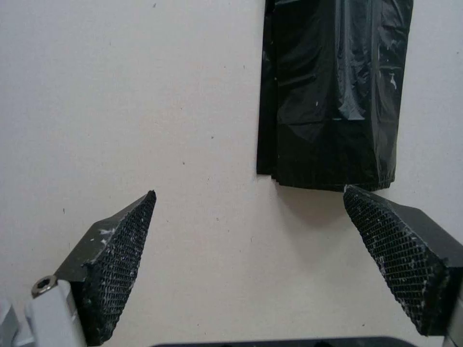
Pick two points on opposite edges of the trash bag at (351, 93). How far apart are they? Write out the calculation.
Actual size ≈ 27.6 cm
Opposite edges: (261, 89), (401, 96)
Size in the image = √((401 - 261)² + (96 - 89)²) = 140 px
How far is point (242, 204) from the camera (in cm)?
52.5
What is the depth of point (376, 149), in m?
0.431
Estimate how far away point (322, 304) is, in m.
0.573
